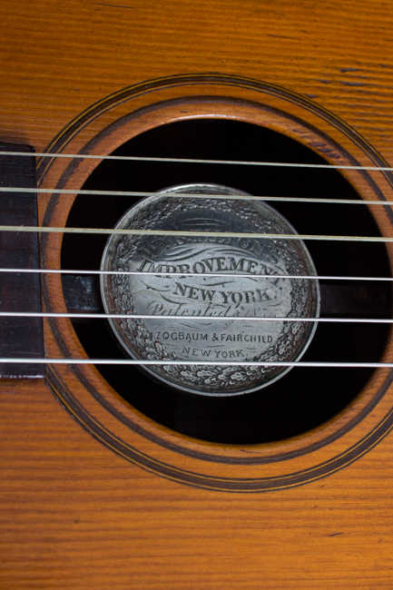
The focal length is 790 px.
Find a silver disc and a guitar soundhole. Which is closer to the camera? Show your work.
Silver disc: at (210, 290), depth ≈ 19.0 cm
Guitar soundhole: at (329, 259), depth ≈ 22.6 cm
Comparison: 19.0 < 22.6
Closer: silver disc
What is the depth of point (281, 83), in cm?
17.9
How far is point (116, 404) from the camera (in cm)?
15.9
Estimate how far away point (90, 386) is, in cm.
15.8
